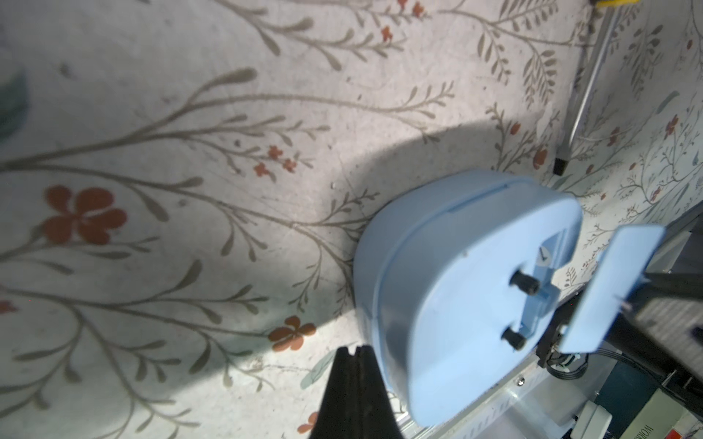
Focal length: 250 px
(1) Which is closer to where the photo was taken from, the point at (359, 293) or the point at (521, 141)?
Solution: The point at (359, 293).
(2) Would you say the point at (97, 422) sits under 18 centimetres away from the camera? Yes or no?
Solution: yes
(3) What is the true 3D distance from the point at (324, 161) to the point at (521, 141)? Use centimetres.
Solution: It's about 10.2 centimetres.
